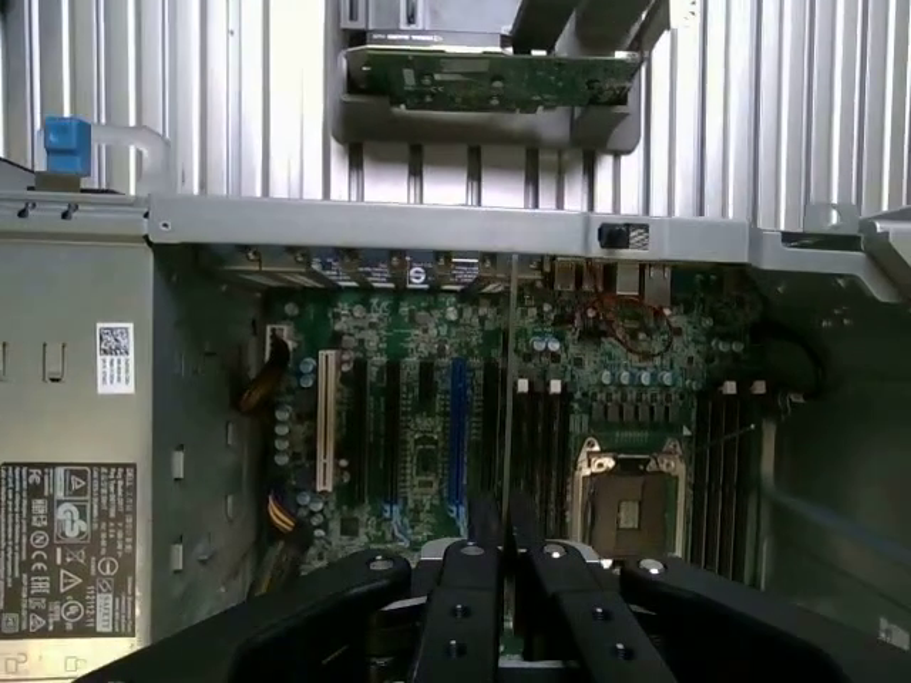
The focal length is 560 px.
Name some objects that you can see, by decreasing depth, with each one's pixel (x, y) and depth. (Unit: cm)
1. green circuit board: [426, 377]; 35.2 cm
2. green circuit board: [429, 80]; 31.8 cm
3. blue plastic latch: [67, 140]; 20.1 cm

